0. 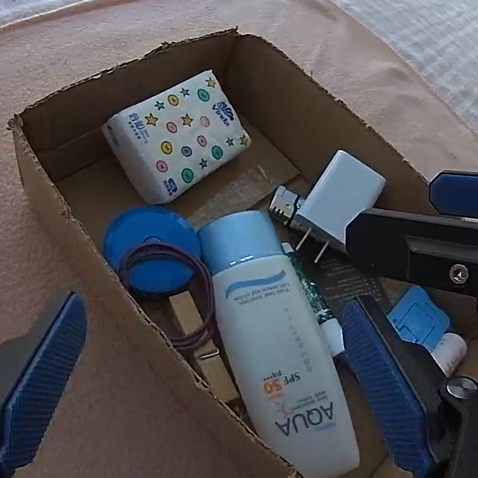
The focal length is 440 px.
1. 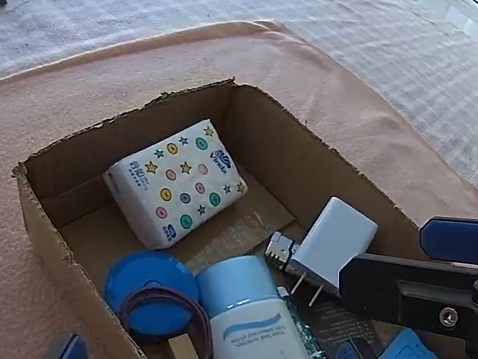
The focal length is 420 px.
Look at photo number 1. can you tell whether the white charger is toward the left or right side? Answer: right
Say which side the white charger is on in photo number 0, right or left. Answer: right
